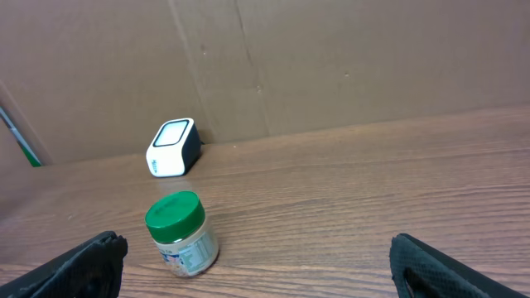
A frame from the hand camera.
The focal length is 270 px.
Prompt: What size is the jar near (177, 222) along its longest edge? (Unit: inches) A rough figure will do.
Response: That's around 4 in.

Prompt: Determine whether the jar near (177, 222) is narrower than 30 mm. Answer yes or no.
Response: no

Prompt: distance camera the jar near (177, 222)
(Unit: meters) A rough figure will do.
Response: 0.29 m or so.

